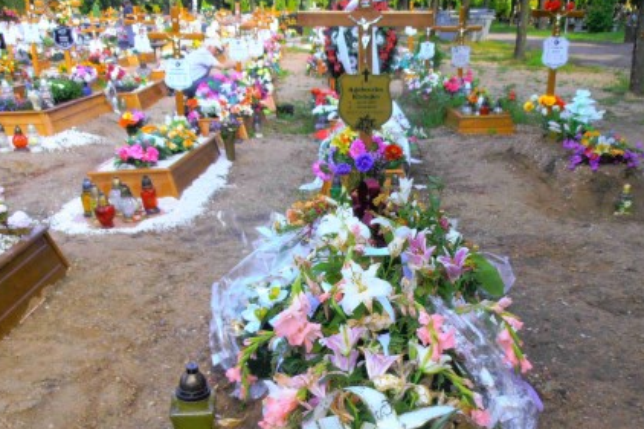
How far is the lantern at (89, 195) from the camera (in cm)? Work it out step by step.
Edges: (88, 177), (88, 218)
Real size ≈ 30.3 cm
Apparent size = 218 - 177 = 41 px
Focal length ≈ 680 px
Distance from the camera = focal length × real size / apparent size = 680 × 30.3 / 41 = 502.5 cm
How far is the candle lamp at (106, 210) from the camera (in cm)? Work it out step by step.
Edges: (104, 194), (102, 228)
Real size ≈ 24.1 cm
Apparent size = √((104 - 102)² + (228 - 194)²) = 34 px
Distance from the camera = focal length × real size / apparent size = 680 × 24.1 / 34 = 482.0 cm
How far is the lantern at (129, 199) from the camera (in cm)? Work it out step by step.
Edges: (125, 183), (128, 221)
Real size ≈ 27.9 cm
Apparent size = √((128 - 125)² + (221 - 183)²) = 38 px
Distance from the camera = focal length × real size / apparent size = 680 × 27.9 / 38 = 499.3 cm
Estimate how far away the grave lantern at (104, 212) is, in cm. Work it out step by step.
Edges: (103, 193), (102, 228)
Real size ≈ 24.7 cm
Apparent size = √((103 - 102)² + (228 - 193)²) = 35 px
Distance from the camera = focal length × real size / apparent size = 680 × 24.7 / 35 = 479.9 cm
